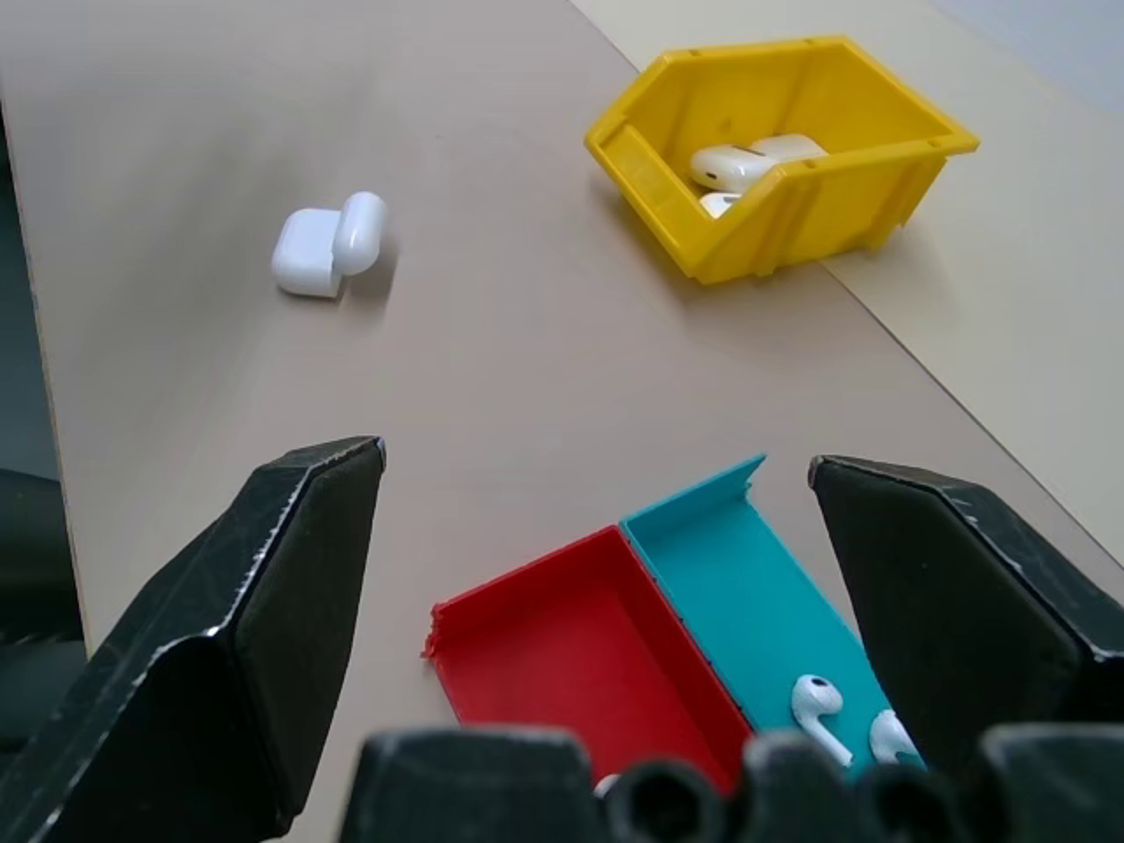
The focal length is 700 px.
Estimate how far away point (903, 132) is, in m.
0.384
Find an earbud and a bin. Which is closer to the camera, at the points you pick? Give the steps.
Earbud: pixel (817, 698), depth ≈ 22.5 cm
Bin: pixel (814, 209), depth ≈ 34.5 cm
Comparison: 22.5 < 34.5
Closer to the camera: earbud
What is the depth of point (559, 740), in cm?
5.1
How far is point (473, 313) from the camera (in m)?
0.330
